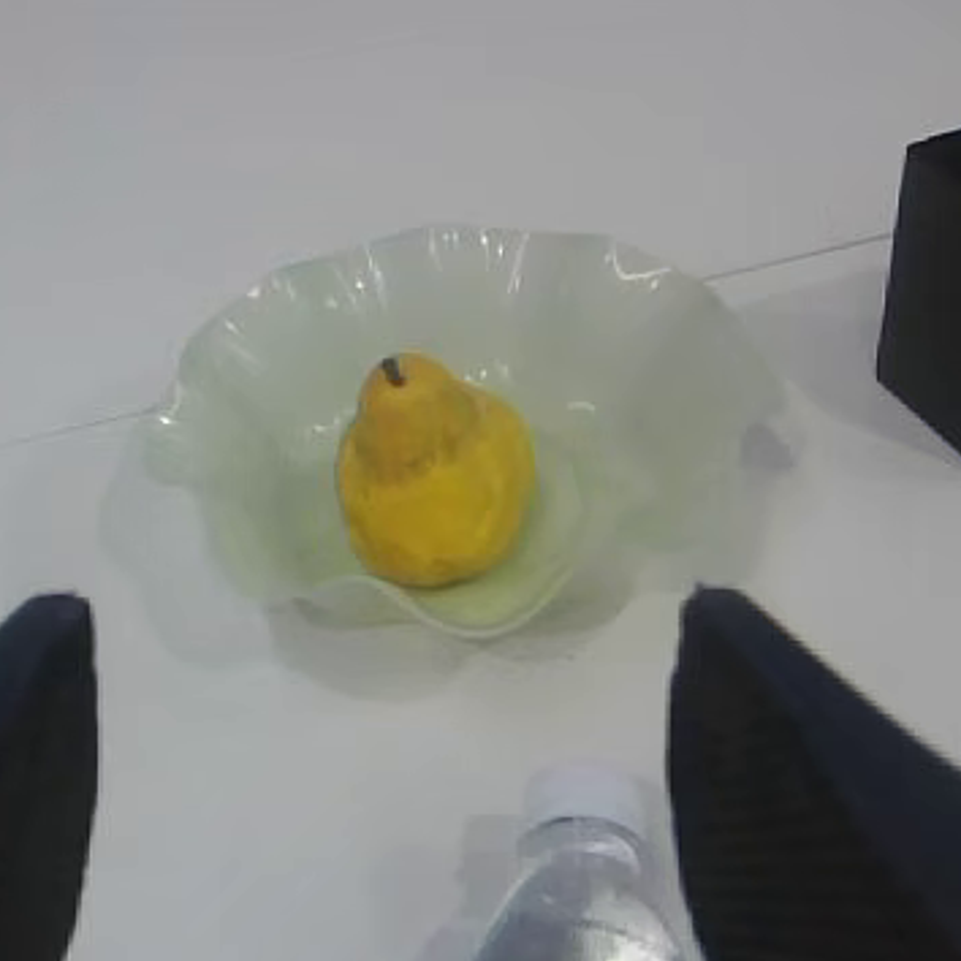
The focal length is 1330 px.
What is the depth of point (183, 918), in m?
0.377
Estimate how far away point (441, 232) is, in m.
0.555
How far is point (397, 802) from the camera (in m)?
0.399
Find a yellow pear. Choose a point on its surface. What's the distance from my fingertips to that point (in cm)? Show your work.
Where the fingertips would meet: pixel (382, 686), depth ≈ 12.0 cm
Yellow pear: pixel (435, 476), depth ≈ 43.1 cm
Forward = object depth - fingertip depth = 43.1 - 12.0 = 31.1 cm
Right of the fingertips ≈ 2.3 cm
Down from the fingertips ≈ 1.4 cm
Straight-line distance = sqrt(forward^2 + right^2 + down^2) = sqrt(31.1^2 + 2.3^2 + 1.4^2) = 31.2 cm
